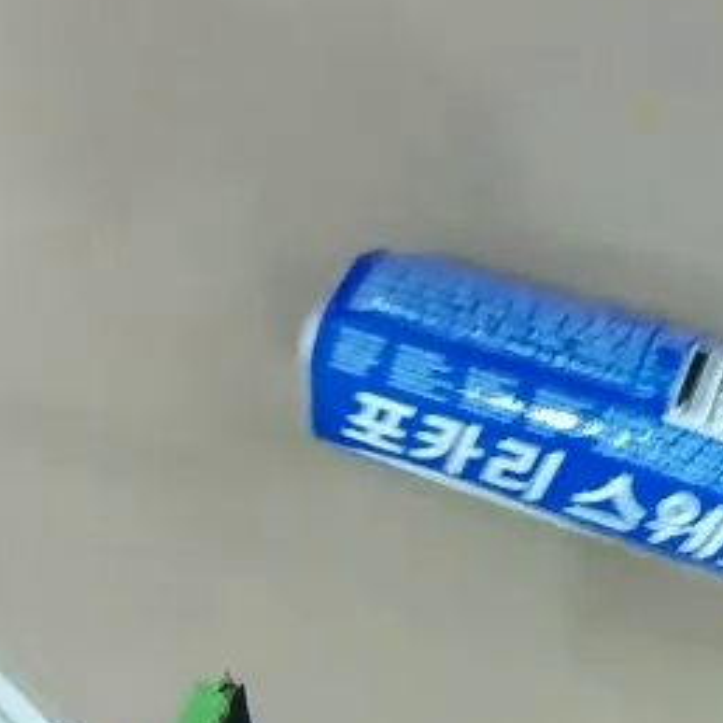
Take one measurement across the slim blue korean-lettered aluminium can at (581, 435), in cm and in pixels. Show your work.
Real size ≈ 4.9 cm
Edge pixels: (554, 521), (621, 310)
Size in the image = sqrt((621 - 554)^2 + (521 - 310)^2) = 221 px
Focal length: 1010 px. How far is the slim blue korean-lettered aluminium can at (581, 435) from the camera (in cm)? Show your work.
Depth = focal length * real size / size in the image = 1010 * 4.9 / 221 = 22.4 cm
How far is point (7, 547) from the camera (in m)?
0.335
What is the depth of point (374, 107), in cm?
26.9
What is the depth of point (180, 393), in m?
0.302
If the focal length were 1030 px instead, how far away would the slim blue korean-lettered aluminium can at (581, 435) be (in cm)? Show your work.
Depth = focal length * real size / size in the image = 1030 * 4.9 / 221 = 22.8 cm
